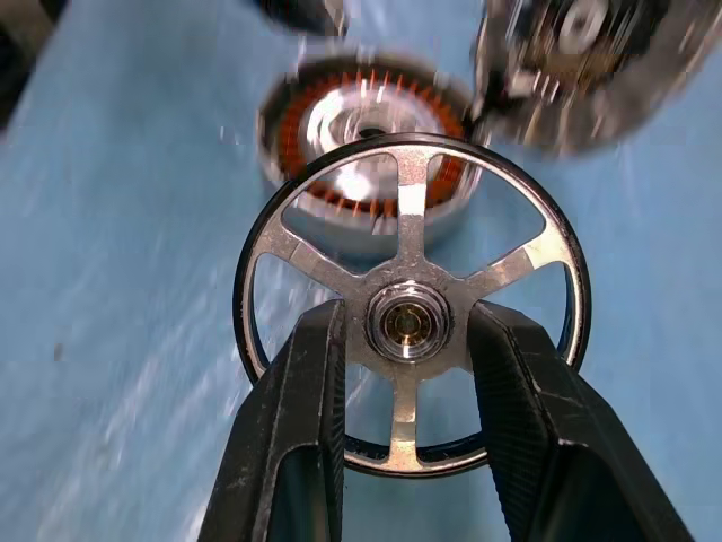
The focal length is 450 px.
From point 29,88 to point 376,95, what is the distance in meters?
0.17

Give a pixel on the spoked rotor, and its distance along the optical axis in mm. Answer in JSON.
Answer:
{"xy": [408, 304], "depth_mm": 95}

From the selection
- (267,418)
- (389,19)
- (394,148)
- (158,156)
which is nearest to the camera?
(267,418)

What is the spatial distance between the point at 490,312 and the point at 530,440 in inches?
1.14

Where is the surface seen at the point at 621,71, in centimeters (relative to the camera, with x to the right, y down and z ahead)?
(8.1, -6.3, 13.6)

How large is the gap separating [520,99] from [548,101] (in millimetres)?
13

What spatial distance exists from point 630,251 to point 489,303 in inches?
5.43

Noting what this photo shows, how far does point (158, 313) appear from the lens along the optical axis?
166mm

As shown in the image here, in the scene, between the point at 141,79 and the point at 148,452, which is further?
the point at 141,79

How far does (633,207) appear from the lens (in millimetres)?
205

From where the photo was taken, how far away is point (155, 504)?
141 millimetres

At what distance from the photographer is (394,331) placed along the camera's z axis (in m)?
0.10

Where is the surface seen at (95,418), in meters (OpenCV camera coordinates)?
(-0.088, 0.048, 0.149)

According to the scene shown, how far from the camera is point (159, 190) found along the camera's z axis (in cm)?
18.9

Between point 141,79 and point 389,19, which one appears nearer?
point 141,79

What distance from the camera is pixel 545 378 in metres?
0.07

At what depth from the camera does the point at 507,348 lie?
0.245 feet

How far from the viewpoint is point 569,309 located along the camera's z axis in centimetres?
9.7
